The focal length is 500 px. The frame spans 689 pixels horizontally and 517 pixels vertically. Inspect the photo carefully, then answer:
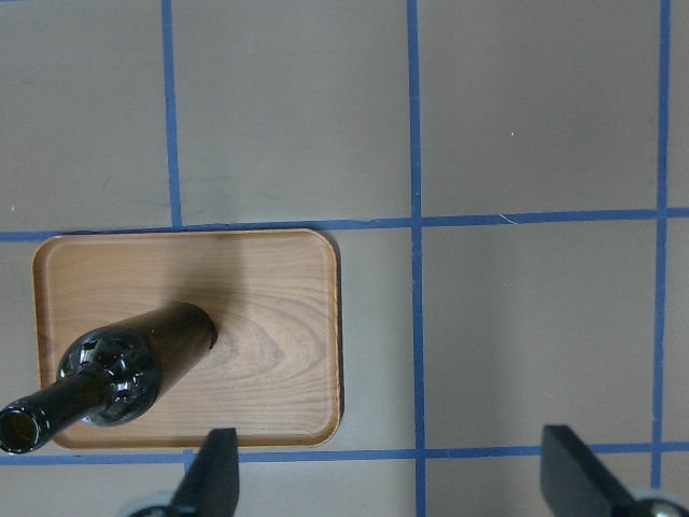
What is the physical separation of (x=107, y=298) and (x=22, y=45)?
270mm

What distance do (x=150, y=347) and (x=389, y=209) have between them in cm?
25.8

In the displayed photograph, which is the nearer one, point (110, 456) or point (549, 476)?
point (549, 476)

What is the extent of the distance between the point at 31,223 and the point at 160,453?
27.5cm

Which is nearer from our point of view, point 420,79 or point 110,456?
point 420,79

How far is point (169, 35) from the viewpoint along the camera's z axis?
1.635 ft

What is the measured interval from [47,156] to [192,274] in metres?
0.190

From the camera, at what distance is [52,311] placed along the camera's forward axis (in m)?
0.519

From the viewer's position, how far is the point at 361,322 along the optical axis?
1.682ft

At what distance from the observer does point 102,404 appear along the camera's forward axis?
1.069ft

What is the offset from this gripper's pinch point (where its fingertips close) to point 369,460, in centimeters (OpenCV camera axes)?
(1.1, 15.2, 36.2)

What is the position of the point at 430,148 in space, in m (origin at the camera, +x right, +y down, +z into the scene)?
(0.083, -0.112, 0.499)

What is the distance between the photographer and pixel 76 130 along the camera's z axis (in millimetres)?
508

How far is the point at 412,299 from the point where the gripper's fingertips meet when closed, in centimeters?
35.4

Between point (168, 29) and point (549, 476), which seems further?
point (168, 29)

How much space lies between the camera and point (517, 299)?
0.507 meters

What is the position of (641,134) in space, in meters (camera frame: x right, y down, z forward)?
(0.290, -0.125, 0.492)

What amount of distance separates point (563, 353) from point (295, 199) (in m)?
0.315

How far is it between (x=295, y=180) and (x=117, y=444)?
336 mm

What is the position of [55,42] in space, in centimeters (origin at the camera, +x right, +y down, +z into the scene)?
(-29.5, -22.0, 50.2)

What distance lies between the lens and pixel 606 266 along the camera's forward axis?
50.2 cm

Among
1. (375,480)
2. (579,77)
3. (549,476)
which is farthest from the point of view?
(375,480)

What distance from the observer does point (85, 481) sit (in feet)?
1.746

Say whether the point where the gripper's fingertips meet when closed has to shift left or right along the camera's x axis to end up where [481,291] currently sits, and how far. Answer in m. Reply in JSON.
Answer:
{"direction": "right", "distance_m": 0.124}

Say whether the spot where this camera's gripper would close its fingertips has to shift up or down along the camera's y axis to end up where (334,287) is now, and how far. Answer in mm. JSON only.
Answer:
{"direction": "up", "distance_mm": 30}

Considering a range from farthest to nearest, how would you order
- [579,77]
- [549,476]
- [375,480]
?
1. [375,480]
2. [579,77]
3. [549,476]

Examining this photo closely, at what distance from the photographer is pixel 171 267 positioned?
1.685 ft
